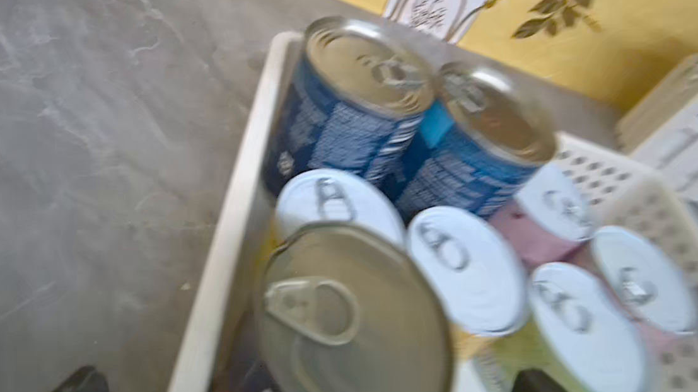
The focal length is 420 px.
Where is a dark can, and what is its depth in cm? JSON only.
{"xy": [360, 92], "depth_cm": 23.6}
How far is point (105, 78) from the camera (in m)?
0.33
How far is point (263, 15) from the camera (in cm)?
47.5
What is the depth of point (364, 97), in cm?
23.5
